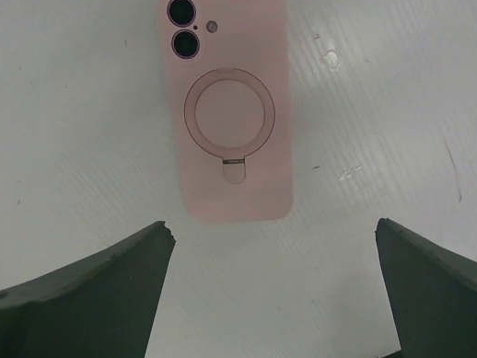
How far do the arm's fingertips sit from the pink phone case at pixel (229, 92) (m)? Use a full sentence.
The straight-line distance between the gripper tips and the pink phone case is 0.117 m.
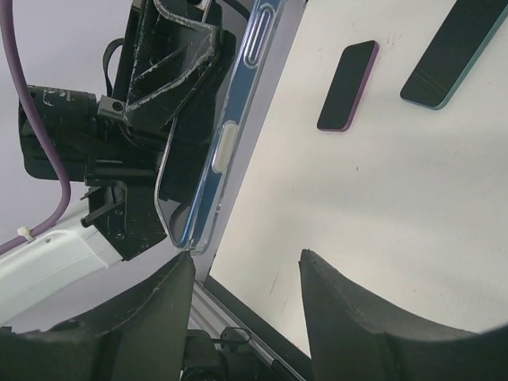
How far do the arm's fingertips sit from the blue phone at pixel (475, 19) (m)? Use a full sentence.
The straight-line distance between the gripper tips and the blue phone at pixel (475, 19) is 0.447 m.
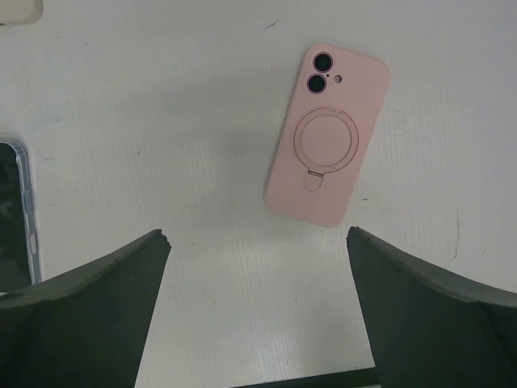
How far do the arm's fingertips sit from the beige case at pixel (24, 14) (m)? Use a full sentence.
The straight-line distance between the gripper tips and the beige case at pixel (24, 14) is 0.279 m.
